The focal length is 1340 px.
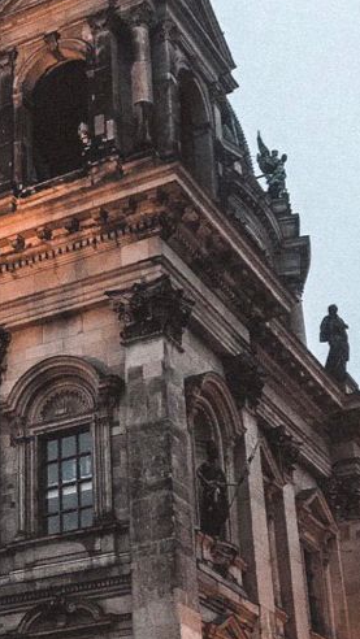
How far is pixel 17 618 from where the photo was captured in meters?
29.8

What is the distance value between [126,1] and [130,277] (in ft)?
28.9

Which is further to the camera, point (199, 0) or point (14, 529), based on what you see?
point (199, 0)

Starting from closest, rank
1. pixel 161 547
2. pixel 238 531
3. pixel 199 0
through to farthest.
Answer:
1. pixel 161 547
2. pixel 238 531
3. pixel 199 0

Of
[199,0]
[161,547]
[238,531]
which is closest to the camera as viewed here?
[161,547]

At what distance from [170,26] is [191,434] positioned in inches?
477

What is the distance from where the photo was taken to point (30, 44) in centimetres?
3756

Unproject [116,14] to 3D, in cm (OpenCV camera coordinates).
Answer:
(-171, -808, 3629)

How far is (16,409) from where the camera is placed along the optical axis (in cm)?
3236

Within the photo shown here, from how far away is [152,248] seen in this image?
3160 cm

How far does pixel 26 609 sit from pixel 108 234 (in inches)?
362

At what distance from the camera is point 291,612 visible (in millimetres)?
35367

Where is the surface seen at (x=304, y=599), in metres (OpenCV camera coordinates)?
(3.48, 7.78, 36.77)

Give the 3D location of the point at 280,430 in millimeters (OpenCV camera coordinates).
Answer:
(2817, 3131, 37558)

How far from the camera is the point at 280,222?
2185 inches

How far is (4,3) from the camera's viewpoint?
38045mm

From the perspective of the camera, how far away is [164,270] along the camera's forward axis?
3149 cm

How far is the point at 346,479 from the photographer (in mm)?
43017

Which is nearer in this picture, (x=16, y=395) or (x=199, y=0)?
(x=16, y=395)

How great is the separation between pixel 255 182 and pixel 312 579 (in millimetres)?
20384

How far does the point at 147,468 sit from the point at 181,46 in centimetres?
1395

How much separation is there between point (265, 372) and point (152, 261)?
24.5 feet

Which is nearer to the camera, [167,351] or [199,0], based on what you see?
[167,351]
